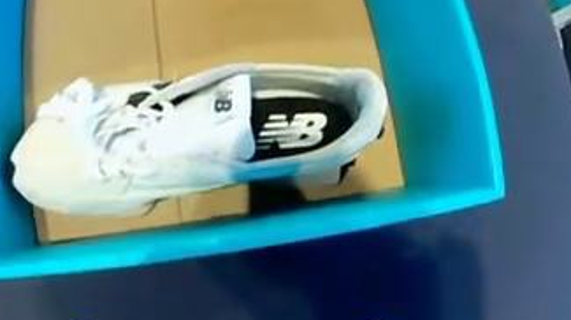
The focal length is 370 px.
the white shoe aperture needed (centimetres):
7.2
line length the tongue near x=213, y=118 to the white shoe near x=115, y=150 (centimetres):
7.3
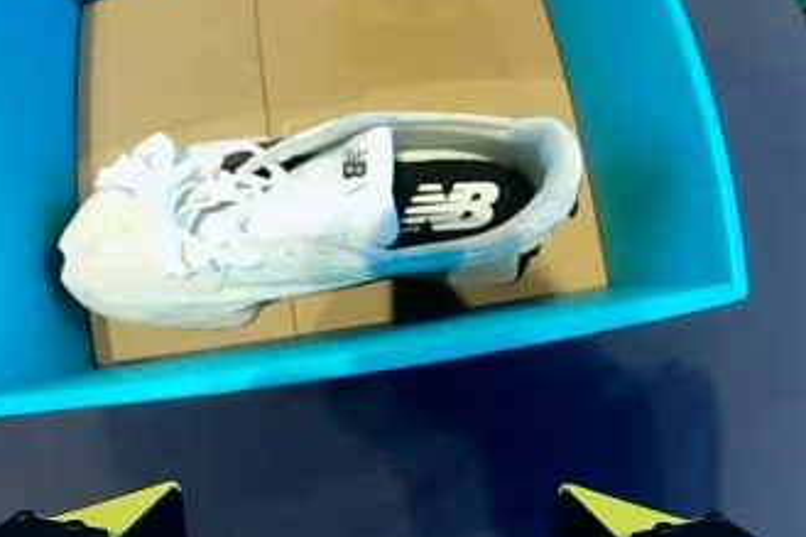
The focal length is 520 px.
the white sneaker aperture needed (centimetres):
7.3
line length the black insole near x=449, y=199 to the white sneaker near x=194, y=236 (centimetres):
13.5
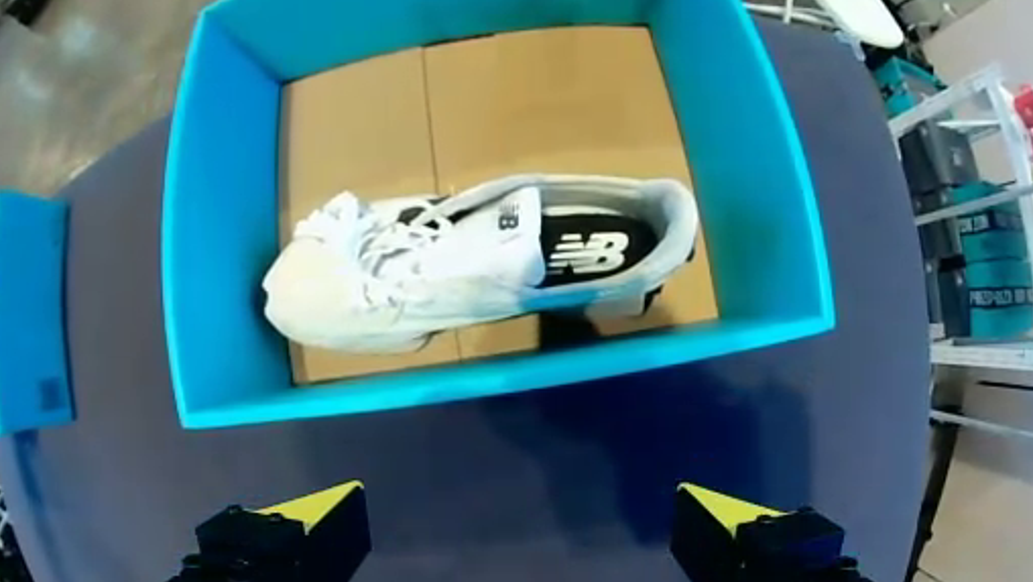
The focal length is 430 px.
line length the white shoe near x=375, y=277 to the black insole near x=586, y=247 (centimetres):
13.8
